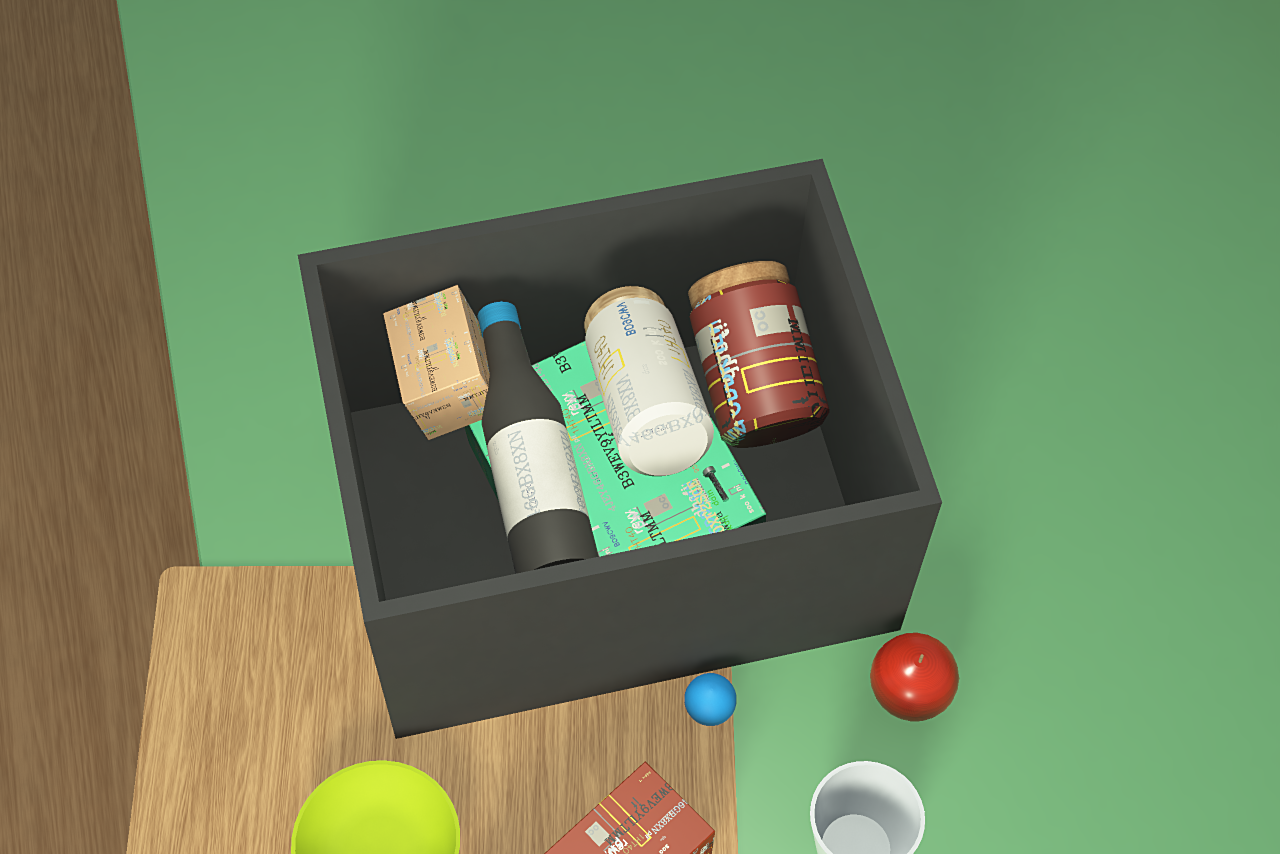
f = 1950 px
<question>Work out how far the bolt at 715,482 is from the box at 439,361. (Unit: m) Format: JSON</question>
<answer>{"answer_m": 0.22}</answer>
<question>Let me know the depth of the jar at 756,355. (Unit: m) Format: JSON</question>
<answer>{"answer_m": 1.42}</answer>
<question>i need the depth for the bottle at 530,453
(Unit: m) Format: JSON</question>
<answer>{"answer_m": 1.39}</answer>
<question>In this picture, how far from the camera is the bolt at 715,482? (Unit: m) Format: JSON</question>
<answer>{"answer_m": 1.44}</answer>
<question>What is the depth value of the point at 600,647? (Unit: m) Format: JSON</question>
<answer>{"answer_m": 1.42}</answer>
